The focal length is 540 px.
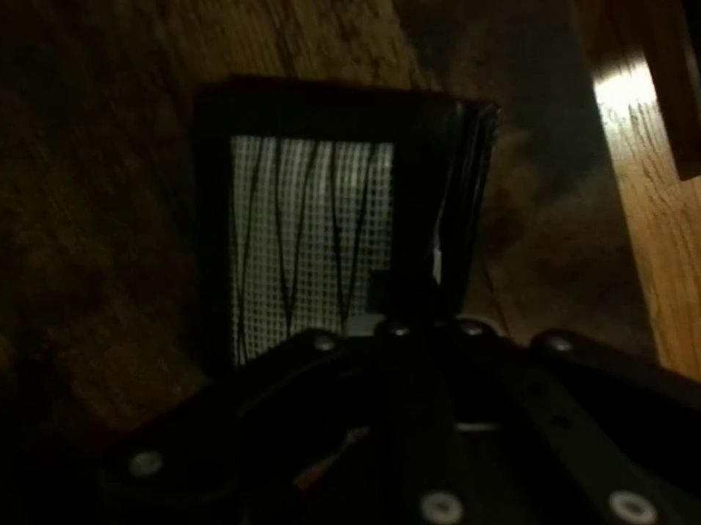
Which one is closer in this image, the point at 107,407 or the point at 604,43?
the point at 107,407

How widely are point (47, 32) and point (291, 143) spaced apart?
9.9cm

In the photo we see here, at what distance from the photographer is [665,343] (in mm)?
1075

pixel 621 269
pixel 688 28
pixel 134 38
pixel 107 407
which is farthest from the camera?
pixel 688 28

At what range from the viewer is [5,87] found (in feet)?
0.610

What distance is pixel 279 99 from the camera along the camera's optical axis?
0.165 metres

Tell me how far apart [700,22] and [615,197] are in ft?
2.645

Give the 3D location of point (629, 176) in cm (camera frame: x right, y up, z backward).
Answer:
(47.8, 14.8, -96.5)

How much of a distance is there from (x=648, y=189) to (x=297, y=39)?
0.957 metres

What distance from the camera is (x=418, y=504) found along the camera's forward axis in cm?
7.0

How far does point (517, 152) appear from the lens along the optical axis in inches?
7.47

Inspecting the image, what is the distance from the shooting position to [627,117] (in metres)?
0.930

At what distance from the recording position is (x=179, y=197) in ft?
0.652

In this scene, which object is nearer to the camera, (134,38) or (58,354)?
(134,38)

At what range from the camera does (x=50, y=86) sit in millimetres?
186

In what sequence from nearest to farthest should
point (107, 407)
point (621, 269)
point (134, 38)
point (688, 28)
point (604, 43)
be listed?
point (134, 38), point (621, 269), point (107, 407), point (688, 28), point (604, 43)

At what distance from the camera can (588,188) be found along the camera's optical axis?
19.3 centimetres

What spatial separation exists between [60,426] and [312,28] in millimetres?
203

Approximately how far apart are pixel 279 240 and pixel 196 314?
0.064 m

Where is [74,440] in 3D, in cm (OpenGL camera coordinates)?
(-12.8, -8.3, -23.8)

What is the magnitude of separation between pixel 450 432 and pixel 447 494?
0.016 m

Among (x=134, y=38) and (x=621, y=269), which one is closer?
(x=134, y=38)

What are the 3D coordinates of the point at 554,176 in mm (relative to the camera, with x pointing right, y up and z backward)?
(70, 30, -192)
